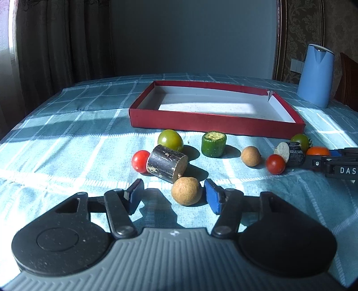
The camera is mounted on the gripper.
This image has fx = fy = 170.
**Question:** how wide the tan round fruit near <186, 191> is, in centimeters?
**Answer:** About 2.7 cm

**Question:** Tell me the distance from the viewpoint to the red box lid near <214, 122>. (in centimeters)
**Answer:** About 24.9 cm

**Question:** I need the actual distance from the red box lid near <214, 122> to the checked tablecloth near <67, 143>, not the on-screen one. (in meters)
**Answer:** About 0.242 m

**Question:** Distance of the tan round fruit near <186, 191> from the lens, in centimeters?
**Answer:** About 14.0 cm

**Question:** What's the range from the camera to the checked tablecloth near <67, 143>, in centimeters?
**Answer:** About 23.7 cm

